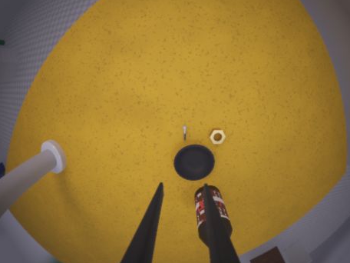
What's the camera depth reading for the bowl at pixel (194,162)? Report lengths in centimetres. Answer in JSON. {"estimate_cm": 28.6}
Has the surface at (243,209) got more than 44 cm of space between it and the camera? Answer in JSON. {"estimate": false}
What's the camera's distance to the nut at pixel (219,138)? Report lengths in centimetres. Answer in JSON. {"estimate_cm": 26.8}
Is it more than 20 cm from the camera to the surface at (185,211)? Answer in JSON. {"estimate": true}
